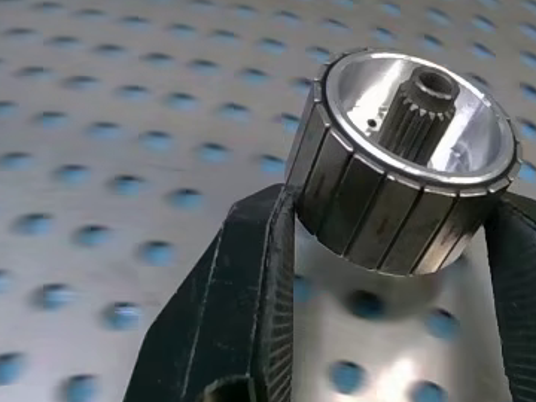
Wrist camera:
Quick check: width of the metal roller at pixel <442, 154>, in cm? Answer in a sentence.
The metal roller at pixel <442, 154> measures 3.3cm across.
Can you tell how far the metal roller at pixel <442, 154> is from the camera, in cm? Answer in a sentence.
The metal roller at pixel <442, 154> is at a depth of 10.1cm.
